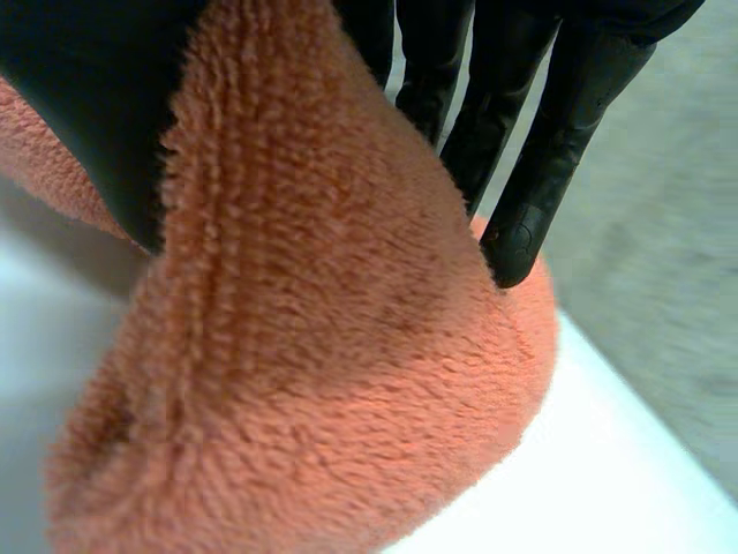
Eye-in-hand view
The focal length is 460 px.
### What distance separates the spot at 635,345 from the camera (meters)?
0.530 m.

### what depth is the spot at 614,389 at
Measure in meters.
0.460 m.

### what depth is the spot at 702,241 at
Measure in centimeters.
49.9 cm.

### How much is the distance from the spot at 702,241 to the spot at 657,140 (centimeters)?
13.0 cm.

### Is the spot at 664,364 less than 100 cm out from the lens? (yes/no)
Yes.

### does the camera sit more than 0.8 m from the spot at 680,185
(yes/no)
No.

